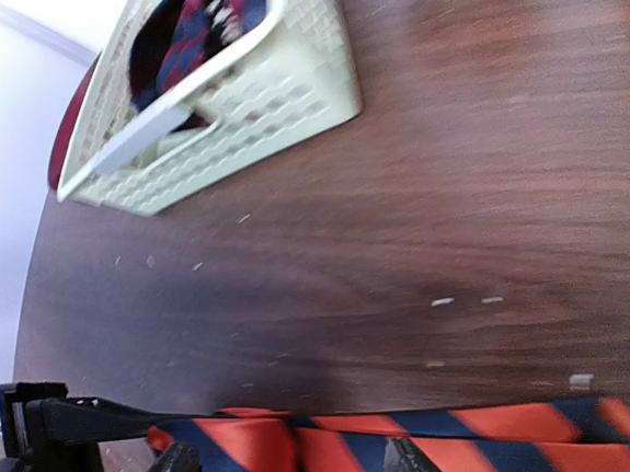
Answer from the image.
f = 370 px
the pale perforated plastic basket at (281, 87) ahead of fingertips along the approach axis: 5 inches
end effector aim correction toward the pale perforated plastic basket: 0 inches left / 4 inches up
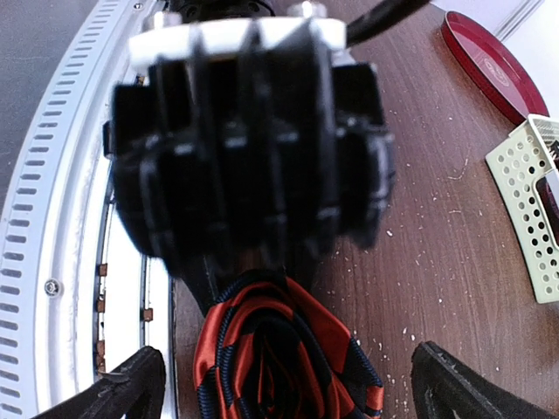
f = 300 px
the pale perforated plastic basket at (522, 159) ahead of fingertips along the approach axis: 7 inches
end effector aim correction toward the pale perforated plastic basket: 10 inches right / 1 inch up
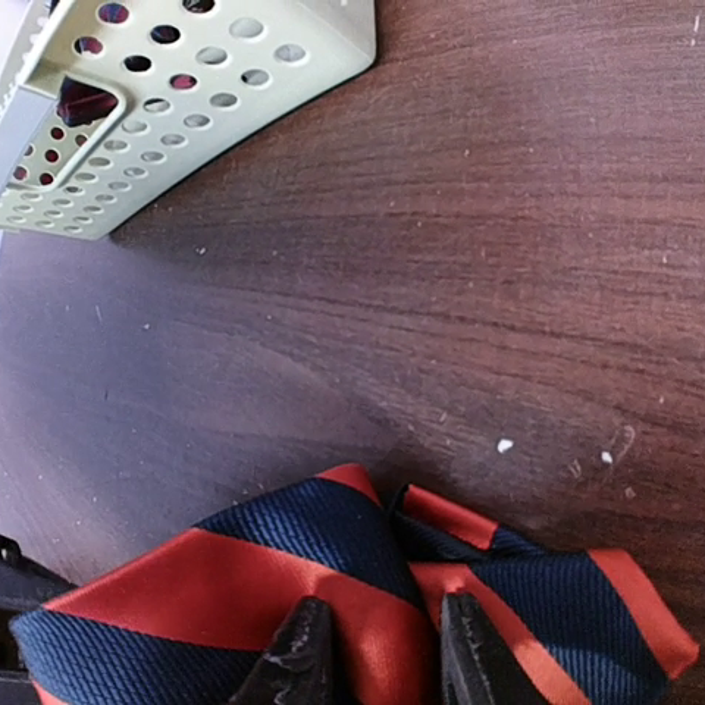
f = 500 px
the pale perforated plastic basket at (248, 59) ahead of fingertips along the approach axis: 3 inches
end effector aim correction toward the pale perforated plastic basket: 1 inch left / 4 inches up
